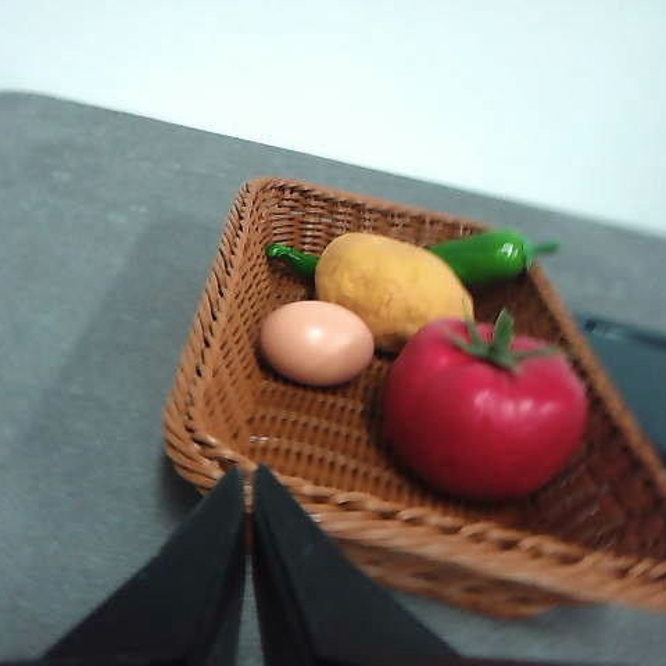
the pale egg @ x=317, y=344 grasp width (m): 0.060
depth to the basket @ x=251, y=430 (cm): 29.2
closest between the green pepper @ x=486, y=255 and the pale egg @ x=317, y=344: pale egg
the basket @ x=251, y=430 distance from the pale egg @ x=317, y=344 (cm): 5.3
